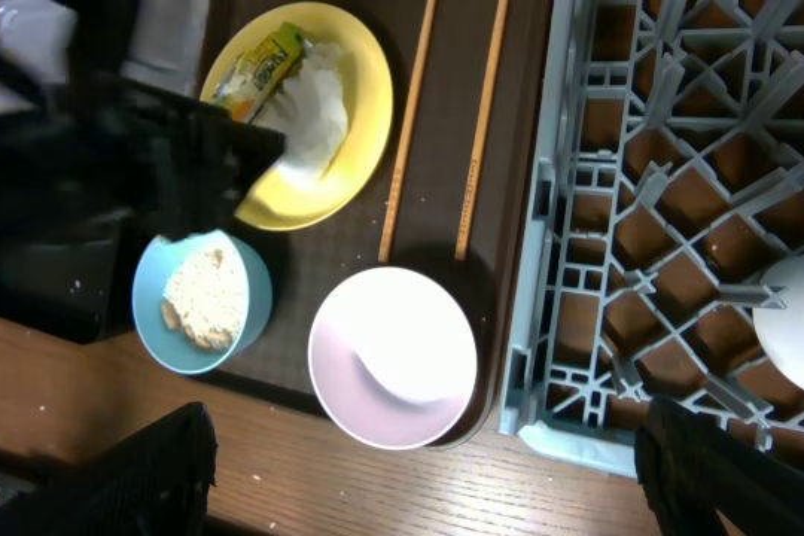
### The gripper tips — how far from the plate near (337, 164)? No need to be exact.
The gap is 13 in.

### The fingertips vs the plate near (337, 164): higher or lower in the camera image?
The fingertips are lower in the camera image.

